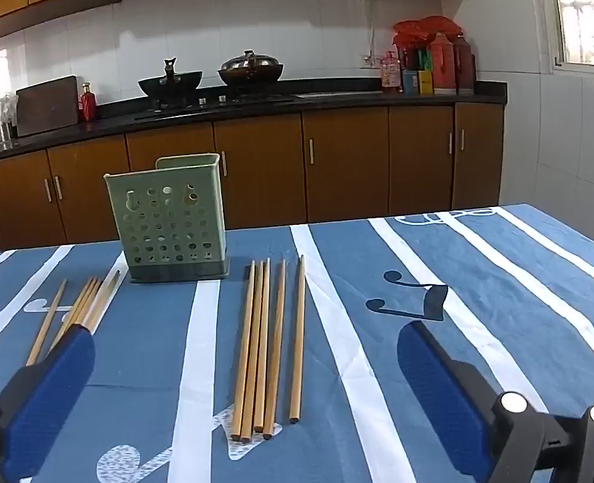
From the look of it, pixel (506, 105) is 168 cm from the camera.
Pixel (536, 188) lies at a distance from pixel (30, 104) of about 283 cm.
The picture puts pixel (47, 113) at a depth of 162 cm.
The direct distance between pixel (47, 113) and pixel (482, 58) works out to 255 cm.
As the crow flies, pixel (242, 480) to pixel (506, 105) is 211 cm.
